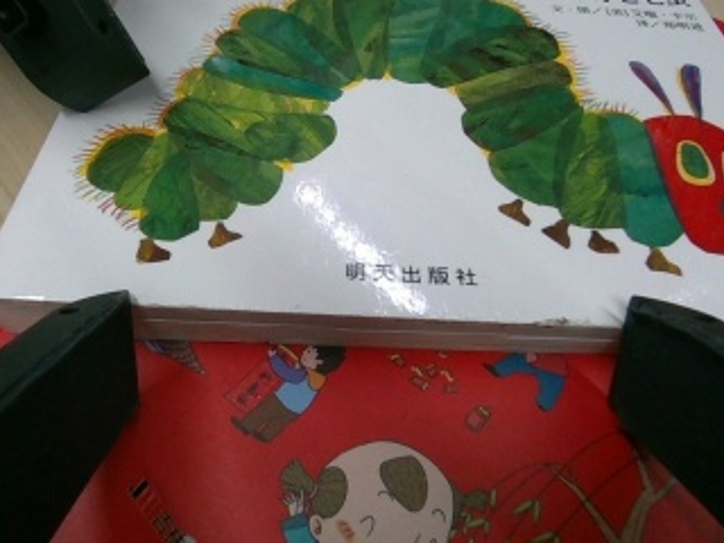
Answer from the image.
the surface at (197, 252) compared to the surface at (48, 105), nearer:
The surface at (197, 252)
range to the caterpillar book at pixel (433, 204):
9.4 cm
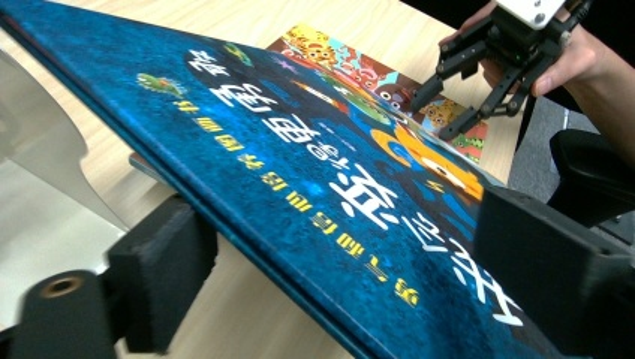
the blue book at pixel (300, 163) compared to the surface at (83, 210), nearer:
The blue book at pixel (300, 163)
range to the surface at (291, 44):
37.1 cm
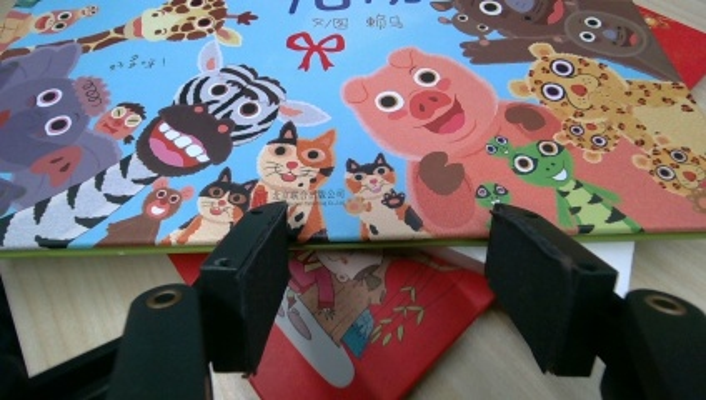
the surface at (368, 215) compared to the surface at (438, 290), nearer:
The surface at (368, 215)
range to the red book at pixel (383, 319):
11.1 cm
